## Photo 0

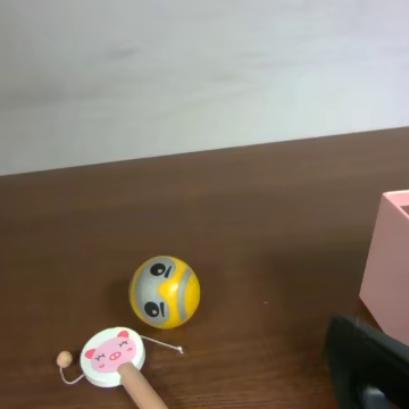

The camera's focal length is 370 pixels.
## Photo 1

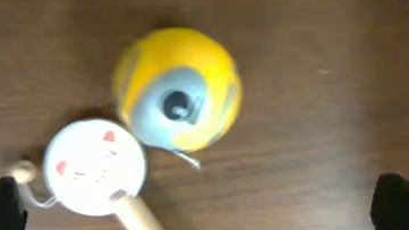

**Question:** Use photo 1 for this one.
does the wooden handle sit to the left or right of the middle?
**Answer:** Left

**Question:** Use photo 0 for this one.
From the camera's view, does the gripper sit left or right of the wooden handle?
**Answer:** Right

